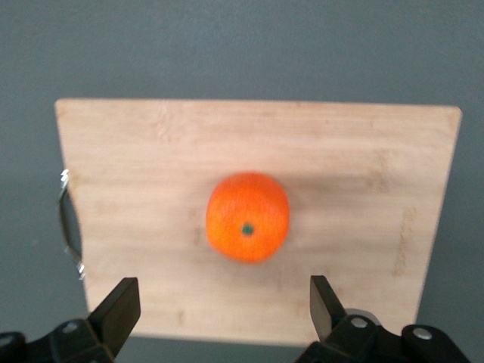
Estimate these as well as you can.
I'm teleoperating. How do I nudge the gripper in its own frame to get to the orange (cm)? 1.3 cm right, 3.6 cm up, 4.4 cm forward
